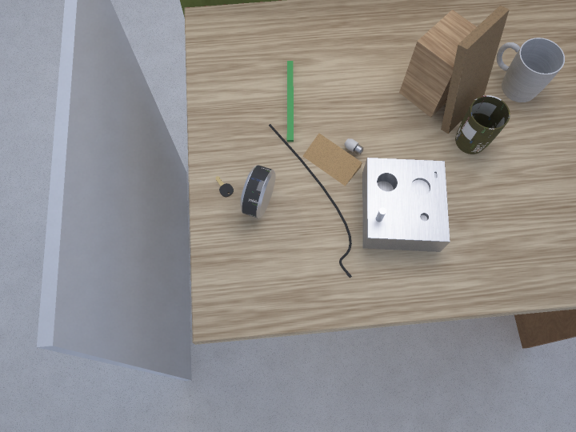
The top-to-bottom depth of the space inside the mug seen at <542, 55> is 0.092 metres.
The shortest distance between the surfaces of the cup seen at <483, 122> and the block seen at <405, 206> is 0.067 metres.
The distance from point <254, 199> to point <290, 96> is 0.254 metres.
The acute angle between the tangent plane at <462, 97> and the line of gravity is 11 deg.
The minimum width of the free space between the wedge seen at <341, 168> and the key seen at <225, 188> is 0.139 metres.
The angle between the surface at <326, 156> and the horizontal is 21 deg.
